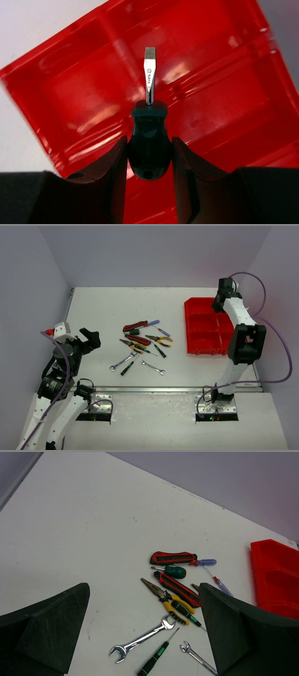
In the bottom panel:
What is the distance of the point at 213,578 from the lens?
56.3cm

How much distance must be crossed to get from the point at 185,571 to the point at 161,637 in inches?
7.21

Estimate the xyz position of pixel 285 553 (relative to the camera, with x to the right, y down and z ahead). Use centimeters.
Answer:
(51.2, -5.1, 68.3)

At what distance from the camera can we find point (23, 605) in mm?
346

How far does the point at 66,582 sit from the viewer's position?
15.52 inches

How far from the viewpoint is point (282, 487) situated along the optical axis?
0.65m

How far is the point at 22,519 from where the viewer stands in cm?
41.3

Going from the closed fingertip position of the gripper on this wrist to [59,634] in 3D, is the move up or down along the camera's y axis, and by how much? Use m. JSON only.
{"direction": "down", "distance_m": 0.022}

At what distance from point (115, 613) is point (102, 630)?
0.04 m

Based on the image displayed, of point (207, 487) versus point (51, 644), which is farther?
point (207, 487)

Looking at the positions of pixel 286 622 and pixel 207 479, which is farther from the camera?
pixel 207 479

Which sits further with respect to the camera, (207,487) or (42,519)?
(207,487)

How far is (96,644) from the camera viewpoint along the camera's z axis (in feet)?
1.20

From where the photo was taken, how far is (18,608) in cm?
34.1

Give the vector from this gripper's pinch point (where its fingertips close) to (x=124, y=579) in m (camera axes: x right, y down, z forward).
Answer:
(-0.058, 0.016, 0.300)

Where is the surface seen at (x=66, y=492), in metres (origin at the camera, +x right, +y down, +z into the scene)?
(-0.227, -0.203, 0.490)

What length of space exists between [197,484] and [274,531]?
1.479 feet

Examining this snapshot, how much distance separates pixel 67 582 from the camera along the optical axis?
1.296 ft

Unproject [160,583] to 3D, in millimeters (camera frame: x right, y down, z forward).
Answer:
(27, 45, 478)

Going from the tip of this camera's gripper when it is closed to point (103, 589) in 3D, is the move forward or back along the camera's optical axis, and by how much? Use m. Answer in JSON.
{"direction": "forward", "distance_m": 0.270}

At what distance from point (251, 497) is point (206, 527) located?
23.3 cm

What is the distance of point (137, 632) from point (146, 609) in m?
0.06

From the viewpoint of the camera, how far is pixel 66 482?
504mm

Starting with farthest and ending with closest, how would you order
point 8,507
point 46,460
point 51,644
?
point 46,460, point 8,507, point 51,644

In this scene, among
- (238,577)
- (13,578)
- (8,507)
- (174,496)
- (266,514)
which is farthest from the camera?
(266,514)

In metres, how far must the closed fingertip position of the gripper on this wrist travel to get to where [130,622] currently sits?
0.29

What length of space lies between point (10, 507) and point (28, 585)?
0.650ft
